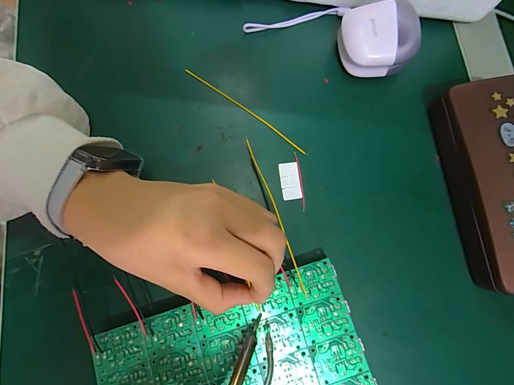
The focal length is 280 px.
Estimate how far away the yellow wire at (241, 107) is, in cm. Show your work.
Opposite edges: (186, 69), (305, 153)
Real size ≈ 12.5 cm
Size in the image = √((305 − 186)² + (153 − 69)²) = 146 px
Depth = focal length × real size ÷ size in the image = 280 × 12.5 ÷ 146 = 24.0 cm
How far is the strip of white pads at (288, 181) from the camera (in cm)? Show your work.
Opposite edges: (286, 162), (292, 200)
Real size ≈ 3.0 cm
Size in the image = √((292 − 286)² + (200 − 162)²) = 38 px
Depth = focal length × real size ÷ size in the image = 280 × 3.0 ÷ 38 = 22.1 cm
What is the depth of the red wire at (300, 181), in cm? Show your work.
Opposite edges: (295, 153), (304, 209)
Real size ≈ 4.6 cm
Size in the image = √((304 − 295)² + (209 − 153)²) = 57 px
Depth = focal length × real size ÷ size in the image = 280 × 4.6 ÷ 57 = 22.6 cm
